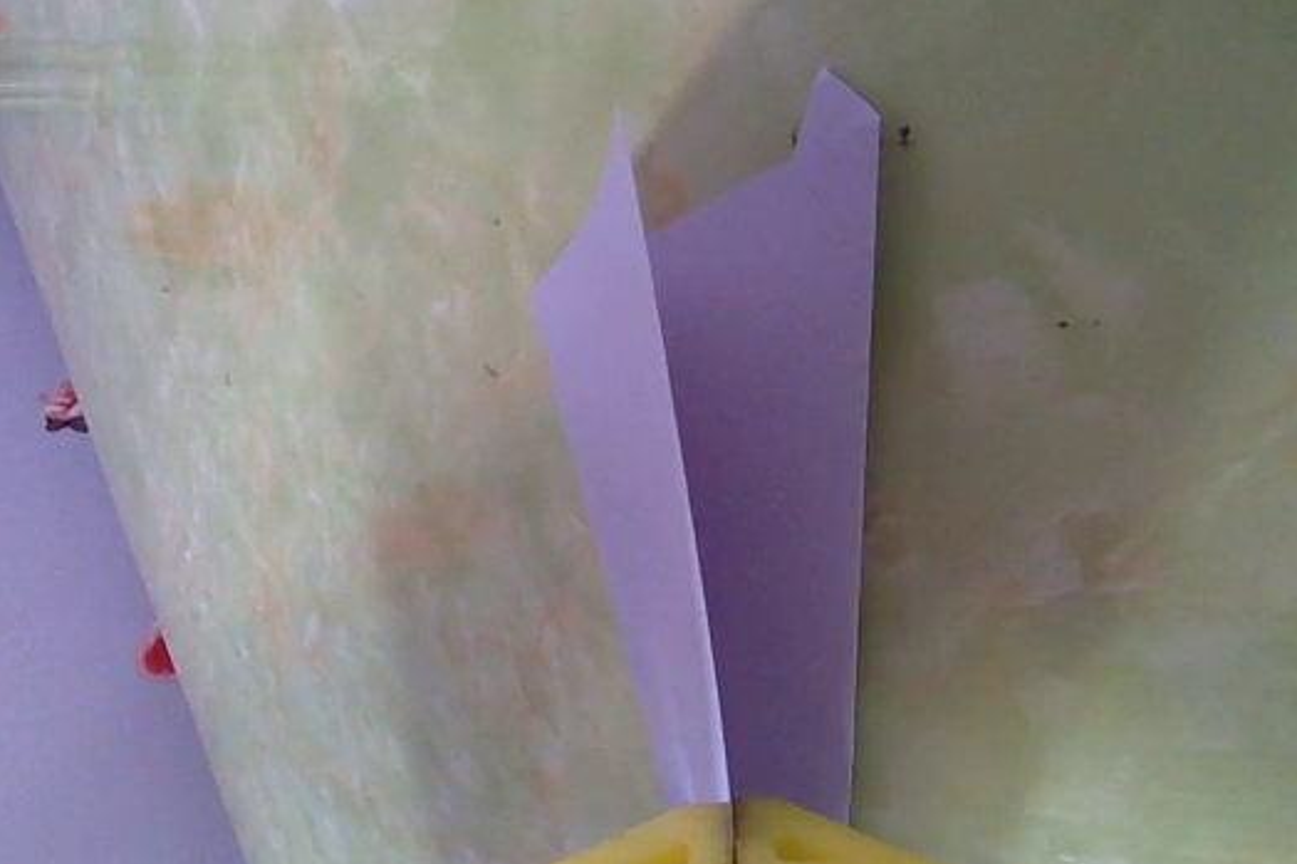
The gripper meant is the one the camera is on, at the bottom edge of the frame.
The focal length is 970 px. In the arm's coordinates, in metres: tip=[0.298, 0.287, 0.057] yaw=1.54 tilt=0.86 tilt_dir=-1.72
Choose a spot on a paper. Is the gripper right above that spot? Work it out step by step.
Paper: at (711, 337)
Where the gripper would land: (993, 680)
Gap right in the picture ~ -0.047 m
Gap up in the picture ~ 0.038 m
Picture right, in the arm's axes = (cos(yaw), sin(yaw)) = (cos(1.54), sin(1.54)) = (0.031, 1.000)
Picture up, in the arm's axes = (-sin(yaw), cos(yaw)) = (-1.000, 0.031)
Move = gap right * picture right + gap up * picture up = -0.047 * (0.031, 1.000) + 0.038 * (-1.000, 0.031) = (-0.039, -0.046) m
Target = tip + move = (0.298, 0.287) + (-0.039, -0.046) = (0.259, 0.241) m
Length of the move = sqrt((-0.039)**2 + (-0.046)**2) = 0.060 m
Lined up (within 0.02 m)? 0.060 >= 0.02, so no
